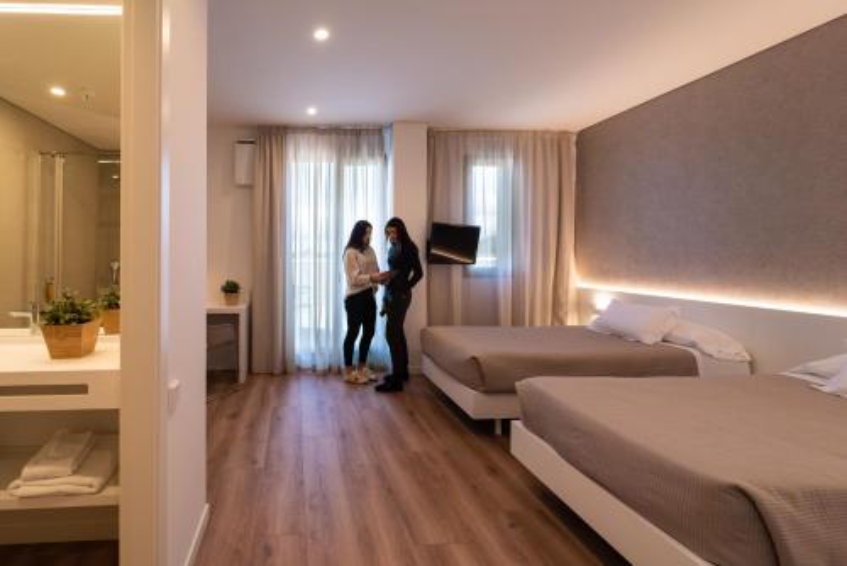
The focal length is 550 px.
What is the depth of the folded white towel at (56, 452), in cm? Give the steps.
Opposite edges: (19, 478), (94, 434)
Physical size ≈ 28.9 cm
Size in pixels = √((94 - 19)² + (478 - 434)²) = 87 px
Depth = focal length × physical size / size in pixels = 550 × 28.9 / 87 = 182.7 cm
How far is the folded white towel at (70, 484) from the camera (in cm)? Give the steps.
Opposite edges: (8, 493), (116, 453)
Physical size ≈ 36.7 cm
Size in pixels = √((116 - 8)² + (493 - 453)²) = 115 px
Depth = focal length × physical size / size in pixels = 550 × 36.7 / 115 = 175.5 cm
